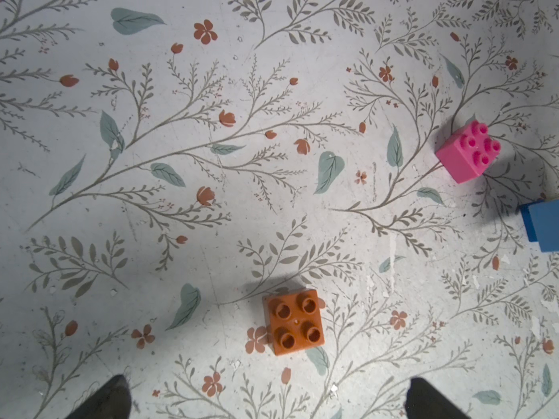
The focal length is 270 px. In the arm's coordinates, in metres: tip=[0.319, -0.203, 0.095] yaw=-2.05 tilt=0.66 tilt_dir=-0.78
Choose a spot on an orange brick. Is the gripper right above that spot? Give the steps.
Orange brick: at (293, 321)
Spot straight below the gripper: (249, 345)
Offset right in the image: about 0.025 m
Offset up in the image: about 0.015 m
Image right, in the arm's axes = (cos(yaw), sin(yaw)) = (cos(-2.05), sin(-2.05)) = (-0.461, -0.887)
Image up, in the arm's axes = (-sin(yaw), cos(yaw)) = (0.887, -0.461)
Move = offset right * image right + offset up * image up = 0.025 * (-0.461, -0.887) + 0.015 * (0.887, -0.461) = (0.002, -0.029) m
Target = tip + move = (0.319, -0.203) + (0.002, -0.029) = (0.321, -0.232) m
Distance to move = sqrt(0.002^2 + (-0.029)^2) = 0.029 m
Lined up (within 0.02 m)? 0.029 >= 0.02, so no
